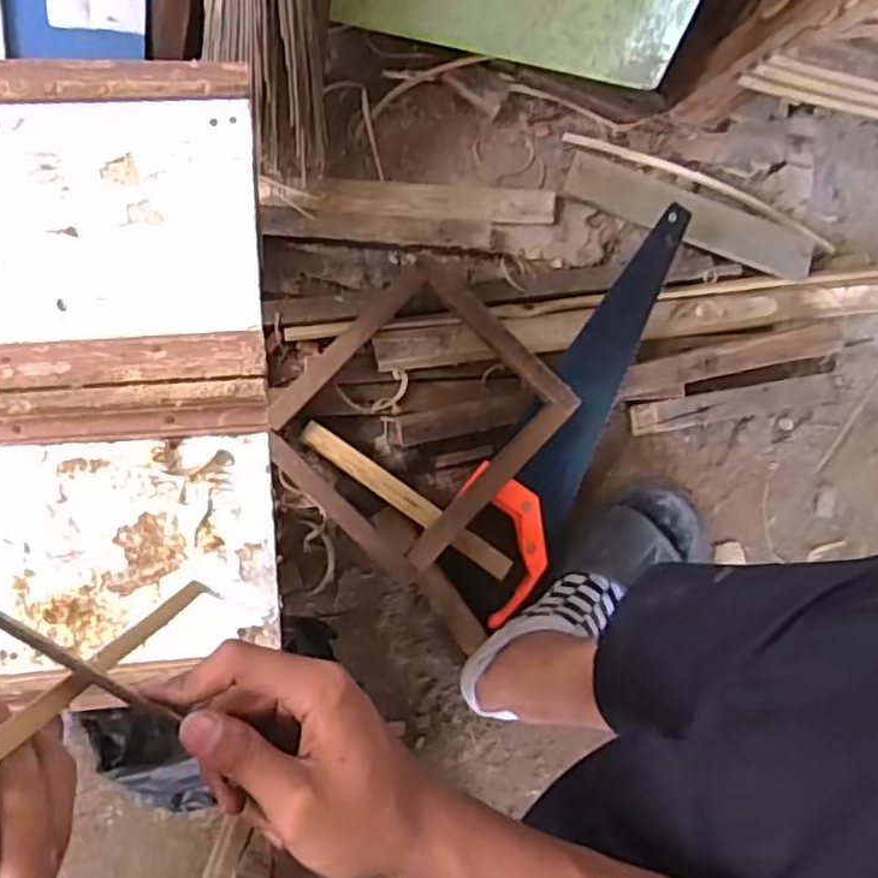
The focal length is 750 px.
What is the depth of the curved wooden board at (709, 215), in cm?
78.0
